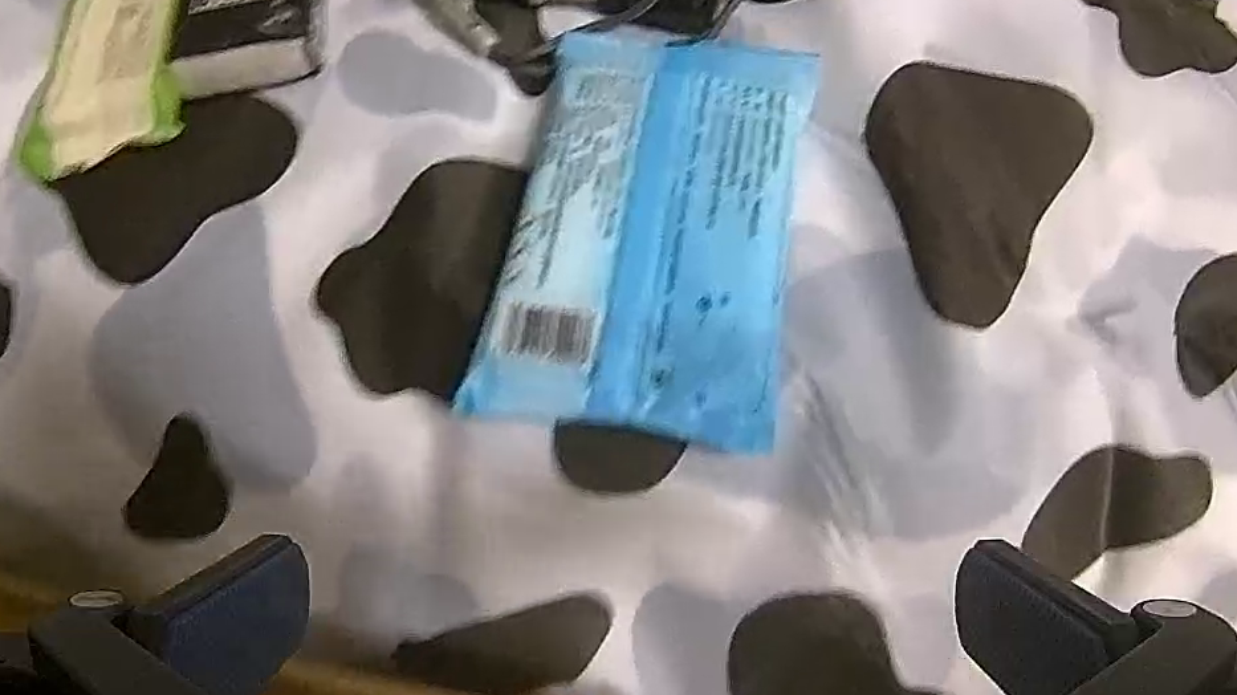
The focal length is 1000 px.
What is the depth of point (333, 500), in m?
0.261
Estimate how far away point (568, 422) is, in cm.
25.7
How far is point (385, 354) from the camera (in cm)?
26.9
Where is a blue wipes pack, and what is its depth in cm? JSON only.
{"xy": [639, 292], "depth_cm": 25.7}
